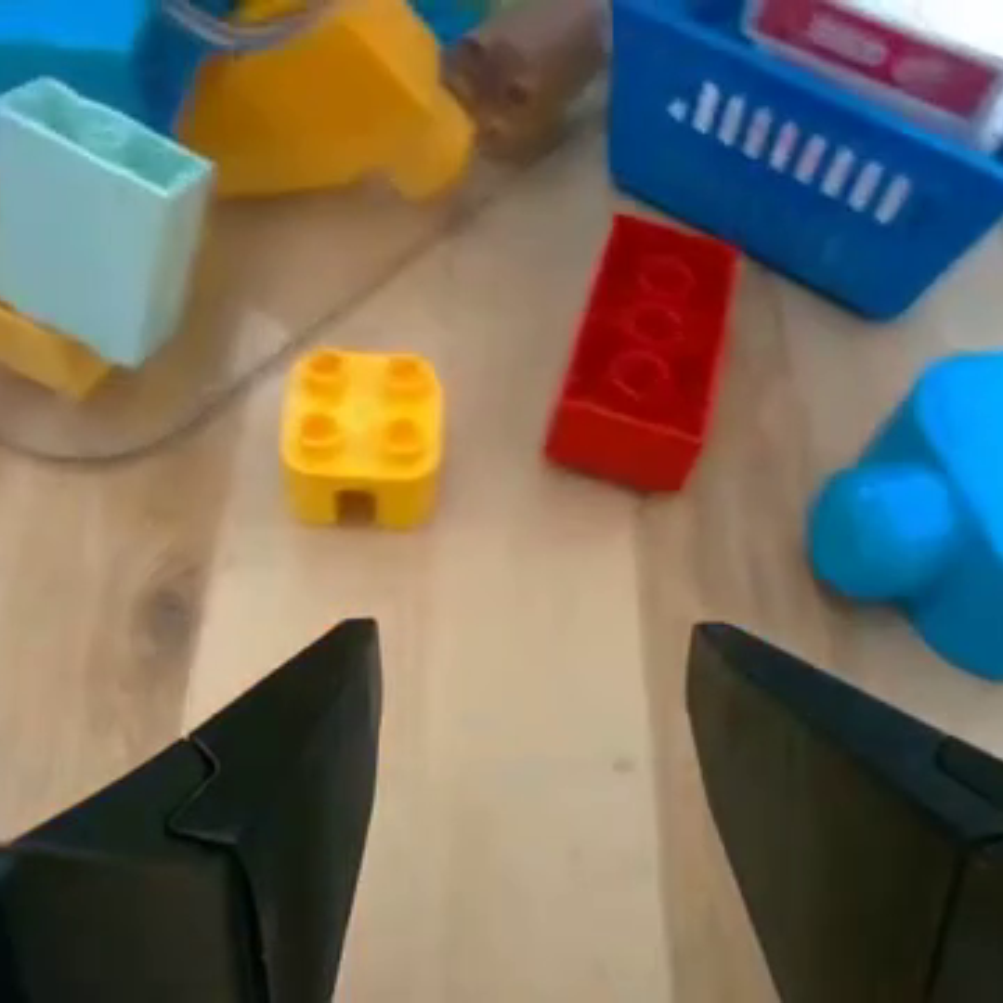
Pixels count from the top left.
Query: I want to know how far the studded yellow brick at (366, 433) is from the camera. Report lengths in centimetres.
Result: About 18.0 centimetres from the camera.
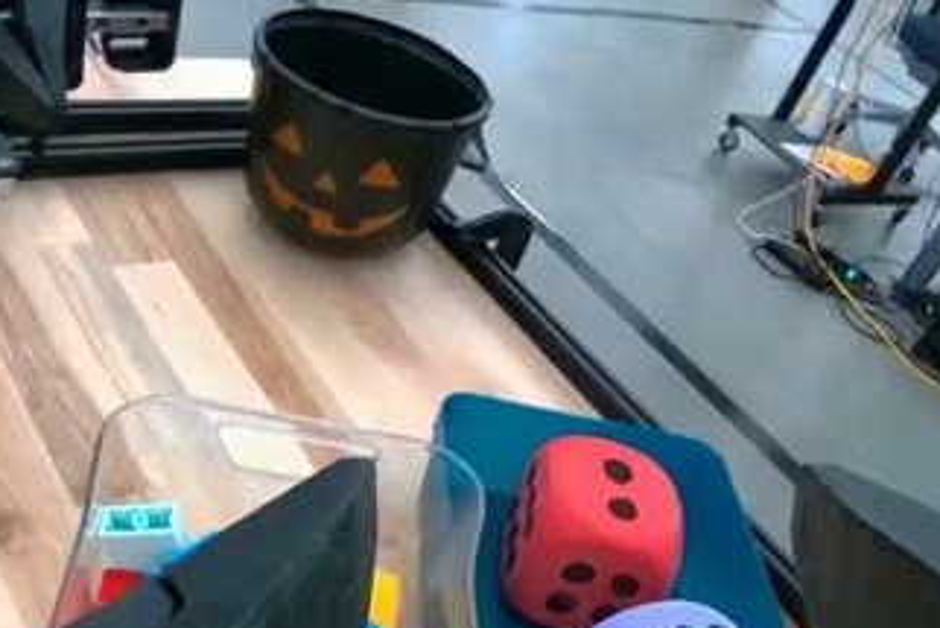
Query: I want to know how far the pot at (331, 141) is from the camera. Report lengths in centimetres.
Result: About 65.1 centimetres from the camera.
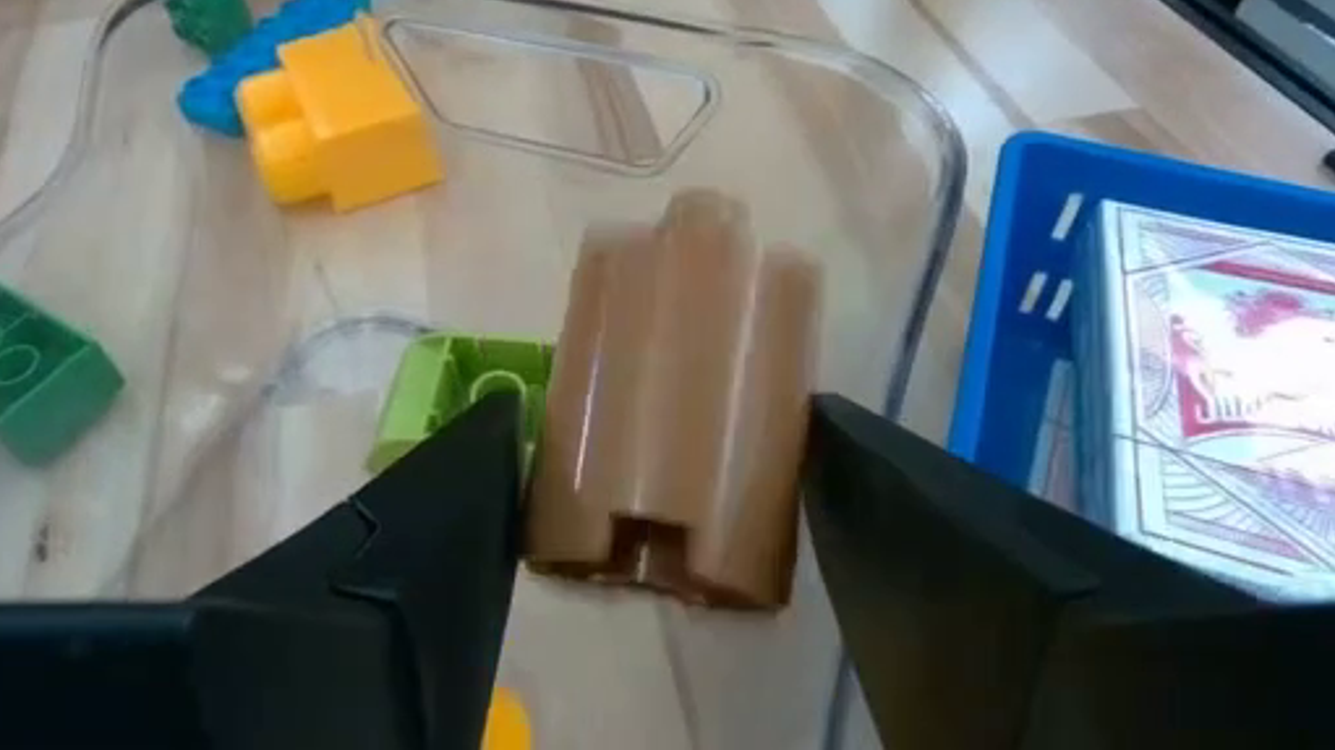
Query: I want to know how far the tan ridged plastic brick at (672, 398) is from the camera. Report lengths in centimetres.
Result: About 8.9 centimetres from the camera.
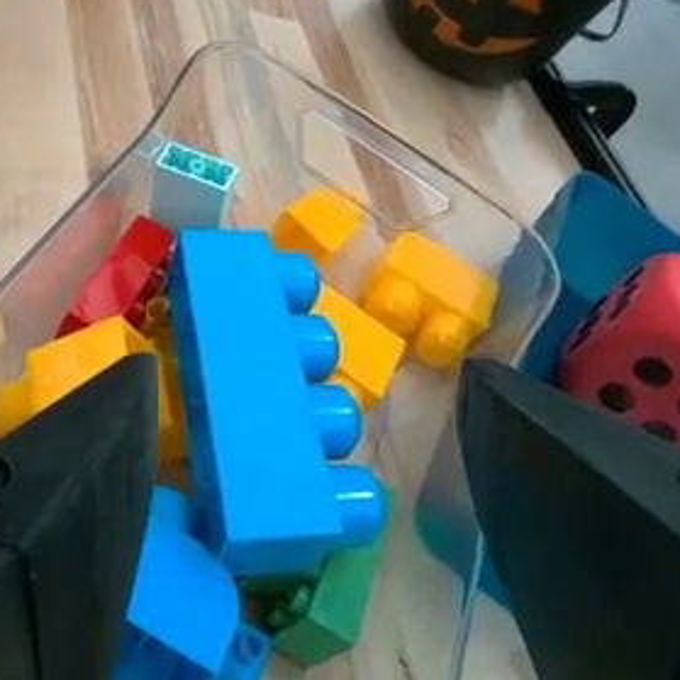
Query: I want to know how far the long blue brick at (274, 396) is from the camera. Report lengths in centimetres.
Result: About 27.1 centimetres from the camera.
